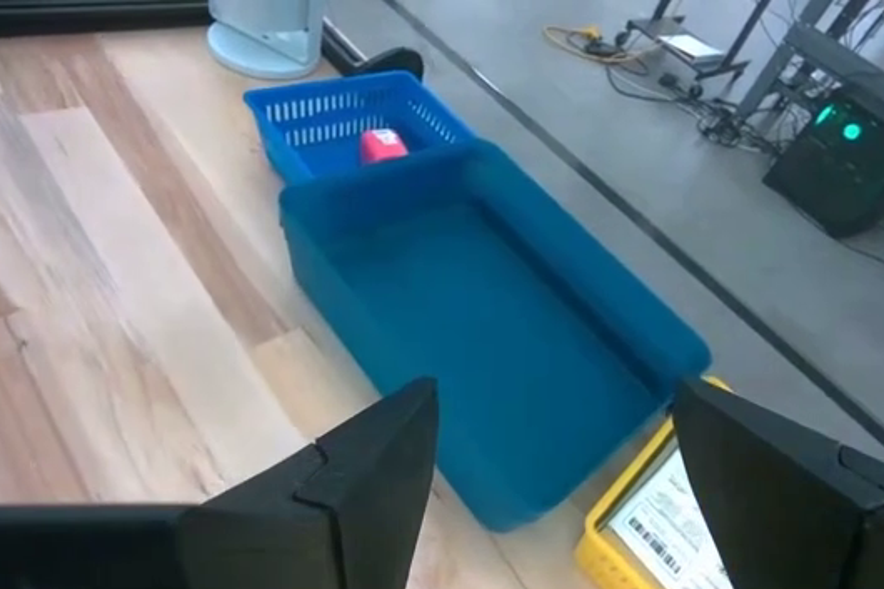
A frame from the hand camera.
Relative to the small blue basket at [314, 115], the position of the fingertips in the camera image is lower.
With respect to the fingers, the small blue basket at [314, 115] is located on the left.
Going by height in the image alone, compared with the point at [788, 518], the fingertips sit higher.
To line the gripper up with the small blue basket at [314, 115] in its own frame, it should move 17 centimetres left and 4 centimetres up.
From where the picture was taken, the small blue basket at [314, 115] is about 45 centimetres away.
